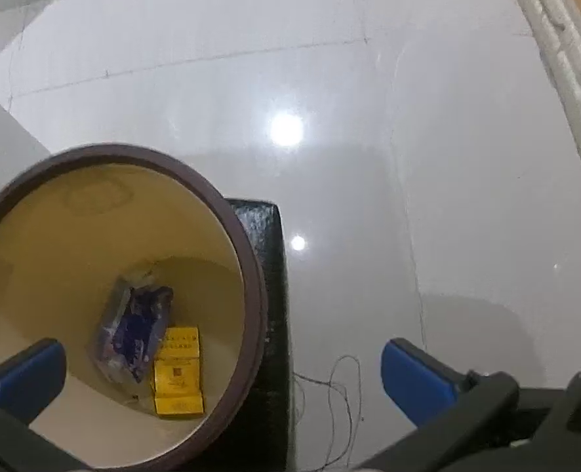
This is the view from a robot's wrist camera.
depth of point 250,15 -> 96.9 cm.
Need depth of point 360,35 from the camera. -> 94.8 cm.
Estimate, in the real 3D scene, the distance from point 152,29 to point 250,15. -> 21.6 cm.
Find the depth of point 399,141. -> 88.7 cm.
